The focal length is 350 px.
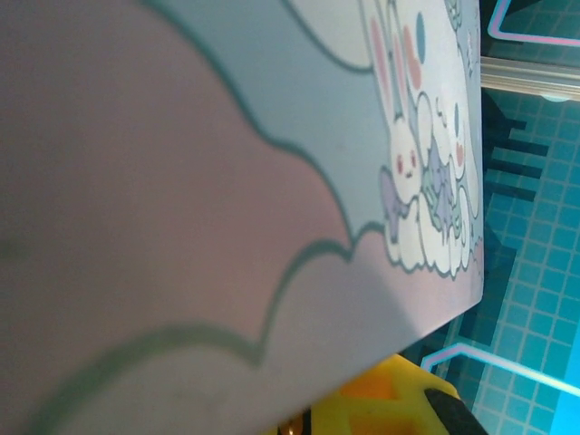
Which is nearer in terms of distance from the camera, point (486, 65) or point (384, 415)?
point (384, 415)

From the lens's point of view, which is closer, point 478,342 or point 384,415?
point 384,415

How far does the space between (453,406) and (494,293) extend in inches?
25.91

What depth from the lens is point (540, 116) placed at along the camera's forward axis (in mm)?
642

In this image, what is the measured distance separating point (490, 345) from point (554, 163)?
1.121 feet

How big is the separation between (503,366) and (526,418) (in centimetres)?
8.1

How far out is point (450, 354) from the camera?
2.023 ft

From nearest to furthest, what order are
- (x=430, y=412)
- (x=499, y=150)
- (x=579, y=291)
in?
(x=430, y=412) < (x=579, y=291) < (x=499, y=150)

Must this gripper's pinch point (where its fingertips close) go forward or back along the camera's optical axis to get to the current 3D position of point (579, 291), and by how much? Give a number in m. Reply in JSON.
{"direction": "forward", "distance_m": 0.486}

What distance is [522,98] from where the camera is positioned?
0.656m

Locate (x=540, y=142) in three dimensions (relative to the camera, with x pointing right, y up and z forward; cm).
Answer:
(45.6, 13.5, 63.5)

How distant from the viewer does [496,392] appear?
0.587 meters

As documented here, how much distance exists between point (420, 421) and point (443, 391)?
0.011 meters

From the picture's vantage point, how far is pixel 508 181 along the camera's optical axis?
0.640m

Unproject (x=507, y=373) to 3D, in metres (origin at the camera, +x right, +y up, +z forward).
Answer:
(0.366, -0.264, 0.588)

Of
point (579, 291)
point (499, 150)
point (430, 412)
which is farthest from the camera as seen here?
point (499, 150)

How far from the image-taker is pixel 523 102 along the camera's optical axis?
655 millimetres

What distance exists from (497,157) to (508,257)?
0.613ft

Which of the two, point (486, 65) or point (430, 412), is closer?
point (430, 412)

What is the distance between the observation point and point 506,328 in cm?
60.0

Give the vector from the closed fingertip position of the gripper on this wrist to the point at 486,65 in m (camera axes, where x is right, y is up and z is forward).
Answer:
(0.368, 0.319, 0.564)

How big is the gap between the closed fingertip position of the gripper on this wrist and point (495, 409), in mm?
663

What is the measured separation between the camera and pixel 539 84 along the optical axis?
25.02 inches

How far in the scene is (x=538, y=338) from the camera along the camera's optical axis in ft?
1.915

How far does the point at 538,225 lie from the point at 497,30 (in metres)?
0.341

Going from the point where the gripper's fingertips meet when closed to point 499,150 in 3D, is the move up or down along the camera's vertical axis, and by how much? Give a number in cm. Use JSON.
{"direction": "up", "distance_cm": 15.8}

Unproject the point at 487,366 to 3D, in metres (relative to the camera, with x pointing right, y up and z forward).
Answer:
(0.338, -0.256, 0.598)
